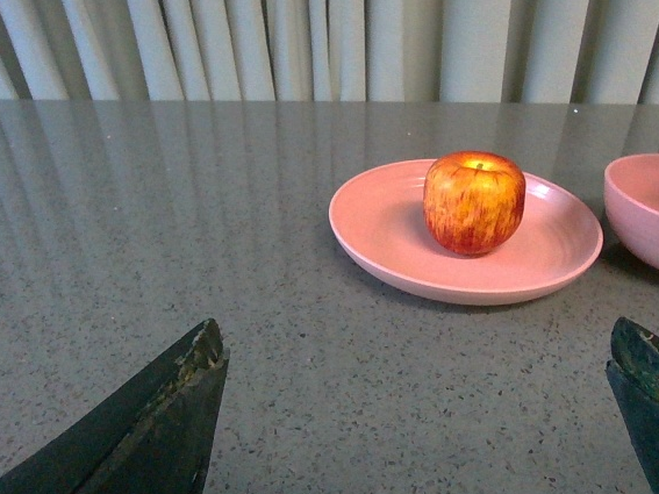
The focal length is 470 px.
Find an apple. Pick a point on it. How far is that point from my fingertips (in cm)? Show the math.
Where the fingertips would meet: at (407, 325), depth ~ 10.2 cm
Apple: at (474, 188), depth ~ 29.1 cm
Forward = object depth - fingertip depth = 29.1 - 10.2 = 18.9 cm
Right of the fingertips ~ 5.9 cm
Down from the fingertips ~ -4.6 cm
Straight-line distance = sqrt(forward**2 + right**2 + down**2) = sqrt(18.9**2 + 5.9**2 + (-4.6)**2) = 20.3 cm
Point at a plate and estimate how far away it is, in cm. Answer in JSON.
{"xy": [375, 215], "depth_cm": 37.2}
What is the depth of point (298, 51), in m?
0.665
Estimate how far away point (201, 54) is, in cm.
68.0
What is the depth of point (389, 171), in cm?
40.7
